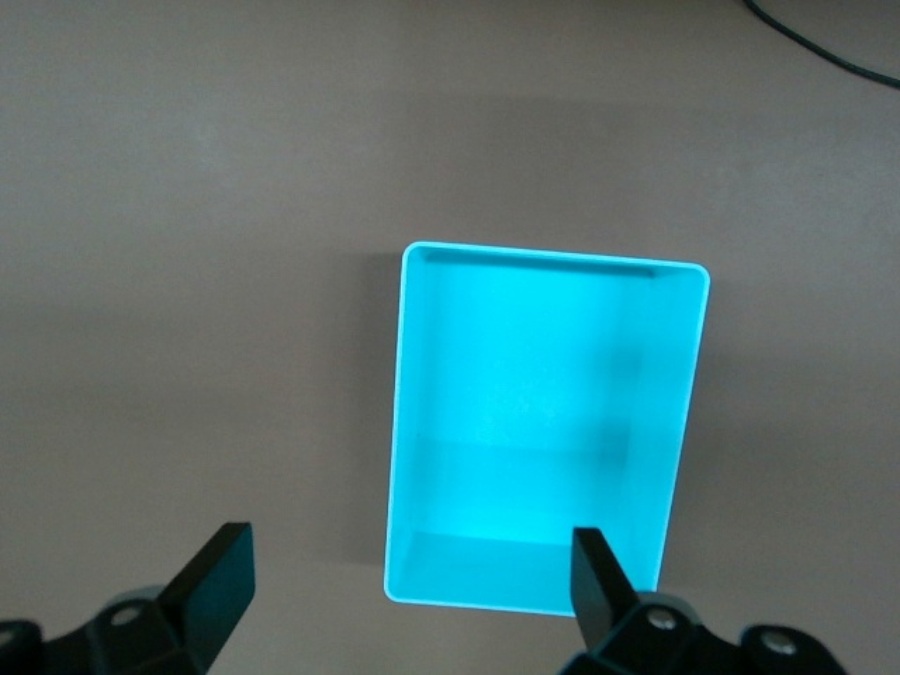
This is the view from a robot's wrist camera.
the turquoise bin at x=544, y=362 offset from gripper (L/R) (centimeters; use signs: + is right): 10.4
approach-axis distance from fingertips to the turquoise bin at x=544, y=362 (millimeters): 373
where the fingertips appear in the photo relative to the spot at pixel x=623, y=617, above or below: above
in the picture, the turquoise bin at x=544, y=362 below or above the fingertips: above
